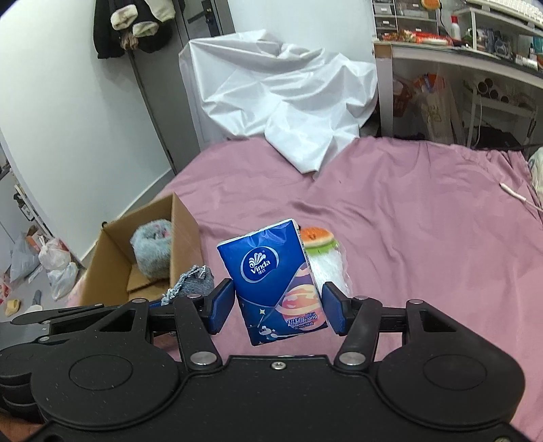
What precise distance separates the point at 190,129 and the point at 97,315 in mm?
1436

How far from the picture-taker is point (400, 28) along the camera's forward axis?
0.552 meters

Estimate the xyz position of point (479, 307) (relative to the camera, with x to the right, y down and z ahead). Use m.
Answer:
(0.226, 0.094, 0.207)

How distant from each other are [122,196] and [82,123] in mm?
522

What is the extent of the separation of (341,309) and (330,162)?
41.4cm

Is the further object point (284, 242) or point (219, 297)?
point (284, 242)

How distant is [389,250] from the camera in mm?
293

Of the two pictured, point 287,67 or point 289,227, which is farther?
point 287,67

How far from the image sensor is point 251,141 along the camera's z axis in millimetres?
638

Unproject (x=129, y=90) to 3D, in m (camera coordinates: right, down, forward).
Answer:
(-0.919, -0.820, 1.196)

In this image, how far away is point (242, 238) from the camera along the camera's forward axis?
0.447 ft

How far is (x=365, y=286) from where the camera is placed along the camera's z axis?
0.270 metres

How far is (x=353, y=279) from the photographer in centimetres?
28.2

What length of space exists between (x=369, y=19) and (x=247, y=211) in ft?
2.813

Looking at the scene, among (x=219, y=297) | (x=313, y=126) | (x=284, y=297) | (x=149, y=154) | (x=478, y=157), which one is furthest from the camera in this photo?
(x=149, y=154)

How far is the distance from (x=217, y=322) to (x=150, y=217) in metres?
0.328

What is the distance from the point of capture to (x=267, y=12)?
773mm

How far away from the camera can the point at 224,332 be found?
0.271 meters

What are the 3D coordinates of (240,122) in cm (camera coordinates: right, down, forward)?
(-11.0, -29.0, 67.8)

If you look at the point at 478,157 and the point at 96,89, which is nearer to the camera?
the point at 478,157

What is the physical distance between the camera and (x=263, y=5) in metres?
0.755

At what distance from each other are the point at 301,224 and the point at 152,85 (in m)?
1.451

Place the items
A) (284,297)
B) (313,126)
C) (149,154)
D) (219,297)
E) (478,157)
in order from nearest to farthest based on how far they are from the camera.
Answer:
(219,297)
(284,297)
(478,157)
(313,126)
(149,154)
